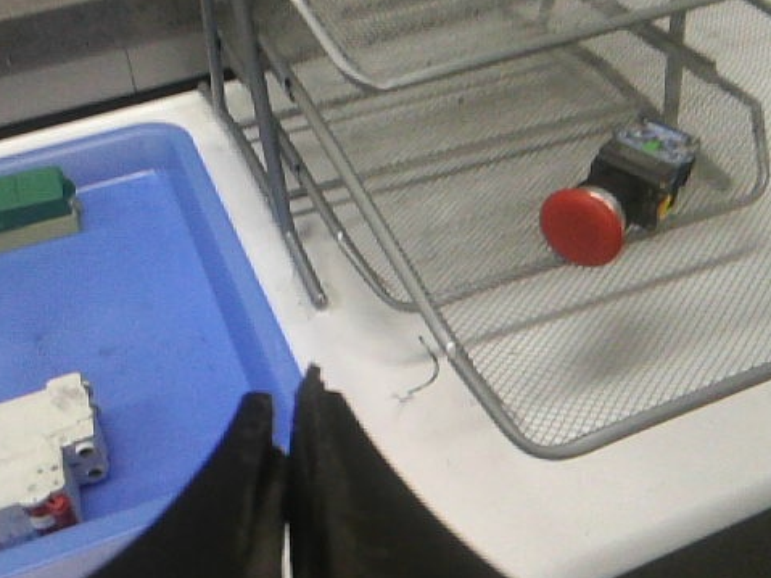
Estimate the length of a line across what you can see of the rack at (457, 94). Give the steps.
True size ≈ 28.5 cm
Edge pixels: (264, 187), (765, 187)
Apparent size = 765 - 264 = 501 px
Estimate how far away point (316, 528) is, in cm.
8.8
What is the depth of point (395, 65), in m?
0.37
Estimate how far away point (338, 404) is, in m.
0.11
